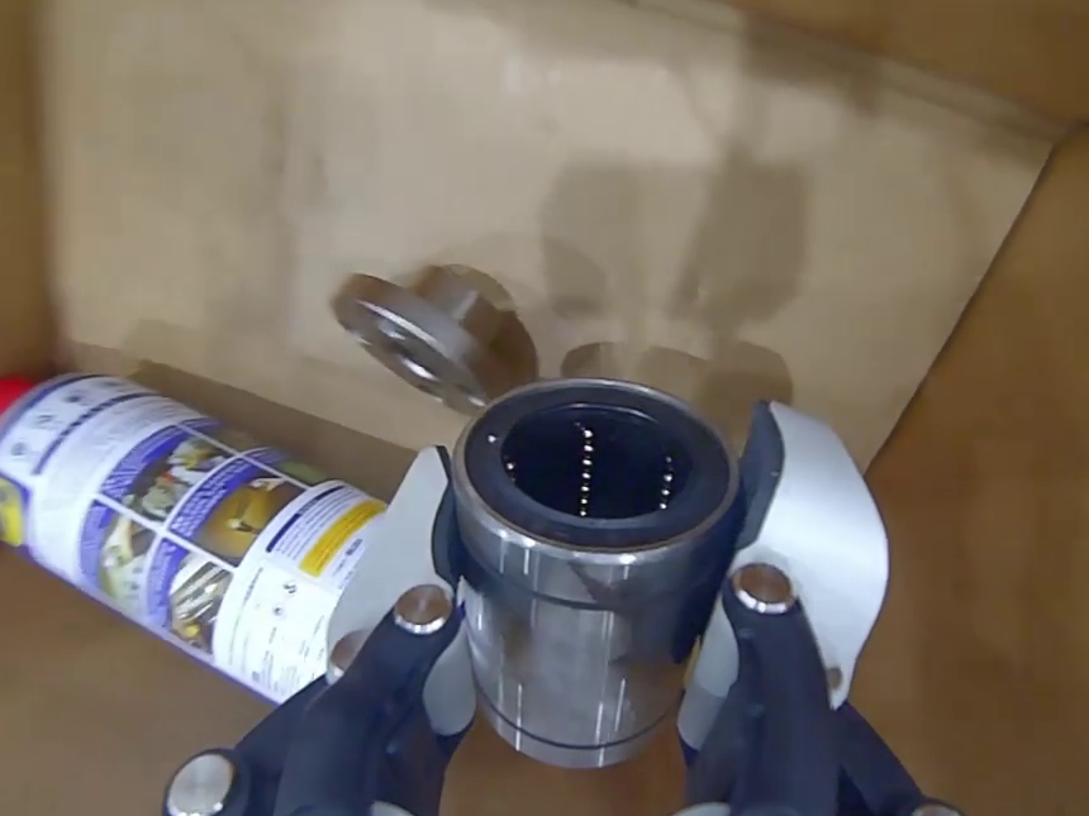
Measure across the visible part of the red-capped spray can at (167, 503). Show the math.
Physical size ~ 6.2 cm
Edge pixels: (115, 612), (208, 418)
Apparent size = sqrt((208 - 115)**2 + (612 - 418)**2) = 215 px
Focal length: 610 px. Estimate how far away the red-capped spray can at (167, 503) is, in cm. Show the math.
Depth = focal length * physical size / apparent size = 610 * 6.2 / 215 = 17.6 cm
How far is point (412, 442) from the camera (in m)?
0.209
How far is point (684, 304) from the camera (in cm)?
17.3
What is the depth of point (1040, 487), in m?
0.120
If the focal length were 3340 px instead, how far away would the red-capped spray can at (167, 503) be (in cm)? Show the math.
Depth = focal length * physical size / apparent size = 3340 * 6.2 / 215 = 96.3 cm
